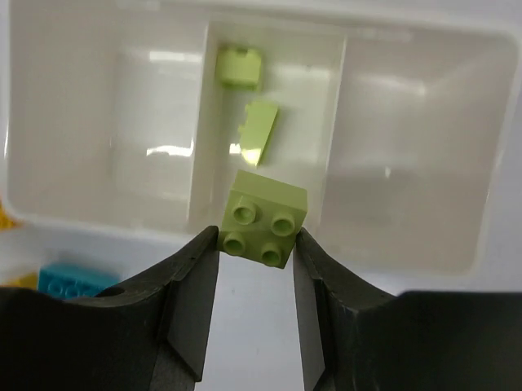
Counting only the direction the gripper points, the small teal brick near (60,280) is ahead of the jaw tips by 0.037 meters.
The lateral shift required before the jaws line up with the small teal brick near (60,280) is 0.176 meters left.
